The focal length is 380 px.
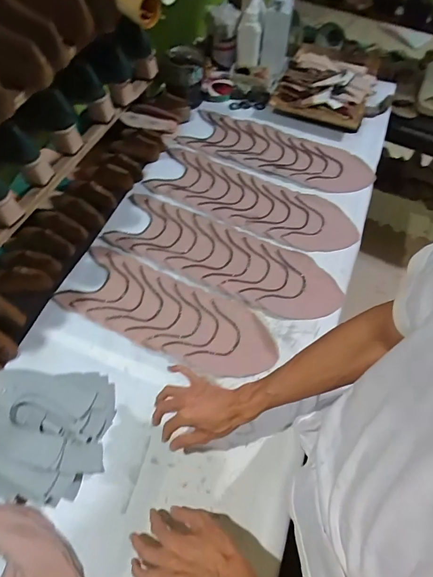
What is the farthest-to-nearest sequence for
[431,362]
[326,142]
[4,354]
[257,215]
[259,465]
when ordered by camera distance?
[326,142], [257,215], [4,354], [259,465], [431,362]

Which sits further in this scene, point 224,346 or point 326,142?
point 326,142

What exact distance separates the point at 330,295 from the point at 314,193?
0.970 ft

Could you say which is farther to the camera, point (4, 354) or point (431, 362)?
point (4, 354)

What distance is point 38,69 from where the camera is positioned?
2.095ft

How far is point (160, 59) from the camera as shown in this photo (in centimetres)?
98.0

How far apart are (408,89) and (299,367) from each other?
1188mm

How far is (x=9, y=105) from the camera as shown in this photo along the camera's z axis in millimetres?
619

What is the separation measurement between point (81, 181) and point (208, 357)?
55.3cm

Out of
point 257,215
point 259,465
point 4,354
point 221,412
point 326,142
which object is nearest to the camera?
point 221,412

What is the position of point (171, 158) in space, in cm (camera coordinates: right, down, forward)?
(-12.1, -34.8, 100.9)

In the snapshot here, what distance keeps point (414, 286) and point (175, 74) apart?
2.983 feet

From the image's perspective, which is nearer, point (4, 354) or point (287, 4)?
point (4, 354)

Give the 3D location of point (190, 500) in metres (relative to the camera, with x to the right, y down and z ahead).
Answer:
(-0.044, 0.355, 0.626)

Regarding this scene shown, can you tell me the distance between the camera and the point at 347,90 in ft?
3.523

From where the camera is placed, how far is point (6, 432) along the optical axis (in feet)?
1.944

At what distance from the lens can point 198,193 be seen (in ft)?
3.110

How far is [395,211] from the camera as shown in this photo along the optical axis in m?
1.874

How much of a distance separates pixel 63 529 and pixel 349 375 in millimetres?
503

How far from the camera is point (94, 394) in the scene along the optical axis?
26.10 inches

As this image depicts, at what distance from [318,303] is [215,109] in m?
0.687

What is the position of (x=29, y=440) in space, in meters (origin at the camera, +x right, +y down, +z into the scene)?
(-0.299, 0.243, 0.603)

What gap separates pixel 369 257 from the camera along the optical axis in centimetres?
184.2
